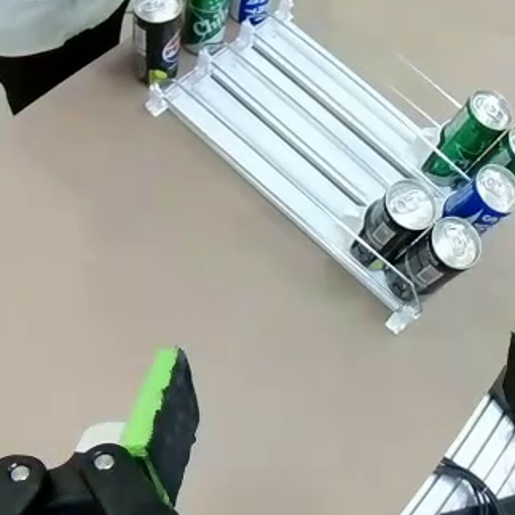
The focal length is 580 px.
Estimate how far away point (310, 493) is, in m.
0.51
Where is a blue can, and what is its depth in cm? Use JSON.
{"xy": [488, 198], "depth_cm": 53.1}
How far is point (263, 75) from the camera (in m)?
0.69
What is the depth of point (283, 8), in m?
0.73
